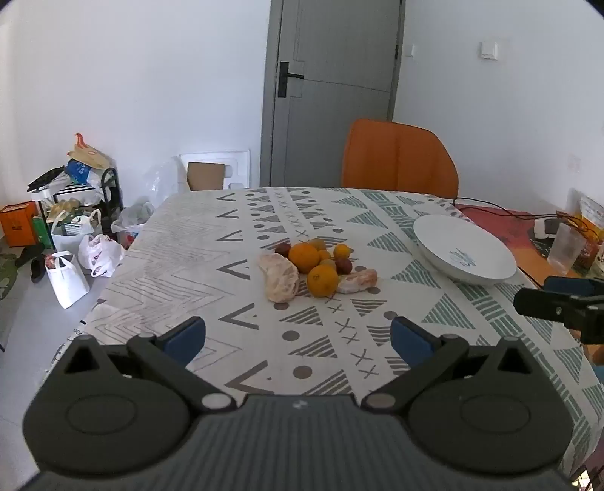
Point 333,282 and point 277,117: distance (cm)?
157

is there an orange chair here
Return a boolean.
True

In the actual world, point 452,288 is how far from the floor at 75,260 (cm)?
155

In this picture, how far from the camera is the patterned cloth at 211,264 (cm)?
38

